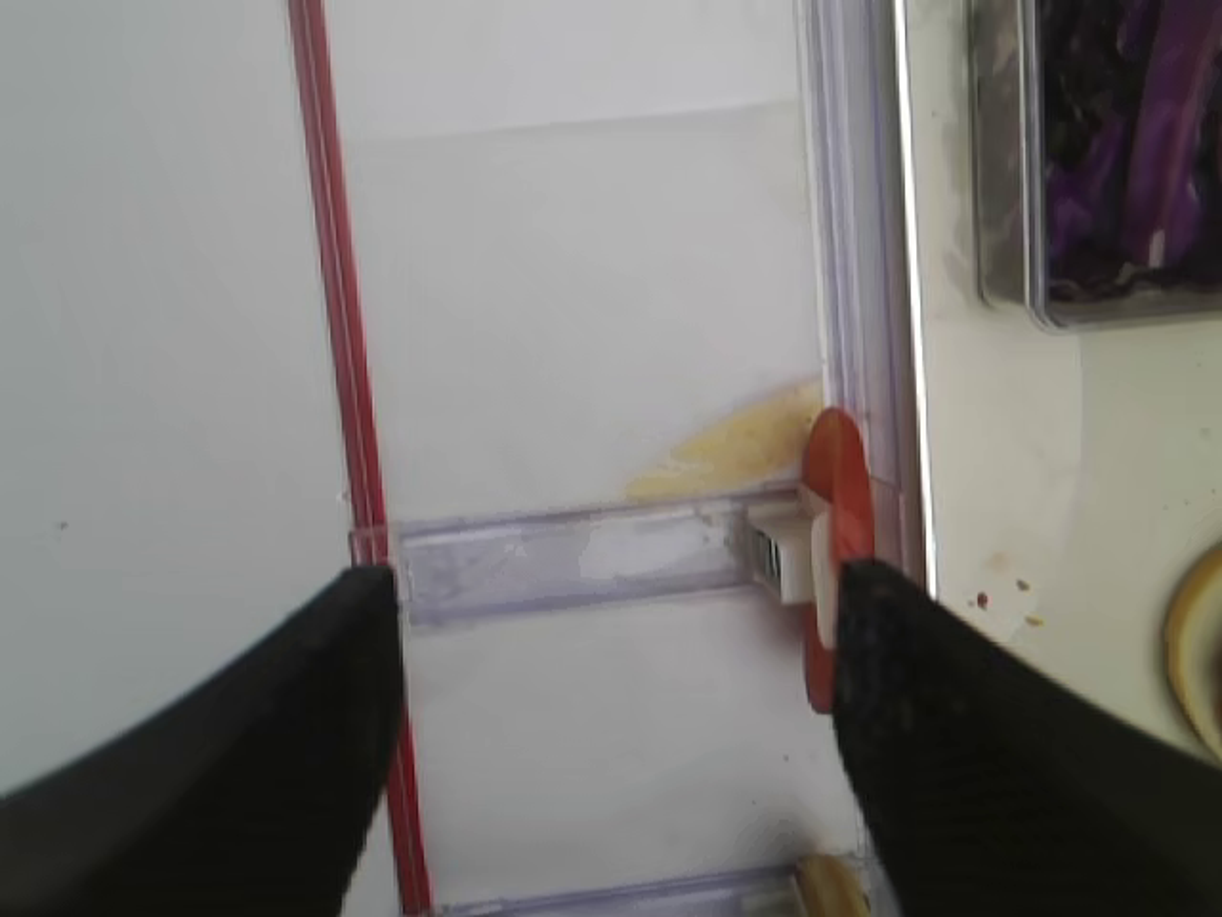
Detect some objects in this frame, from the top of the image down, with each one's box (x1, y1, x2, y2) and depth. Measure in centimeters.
purple object: [1121, 0, 1222, 269]; 28.6 cm
clear container: [970, 0, 1222, 329]; 29.7 cm
clear plastic box: [342, 0, 924, 915]; 32.1 cm
clear container: [328, 0, 924, 913]; 31.6 cm
clear plastic box: [970, 0, 1222, 331]; 28.9 cm
purple object: [1046, 117, 1127, 262]; 29.6 cm
red oval object: [802, 407, 874, 713]; 28.6 cm
white plastic block: [745, 506, 815, 606]; 28.6 cm

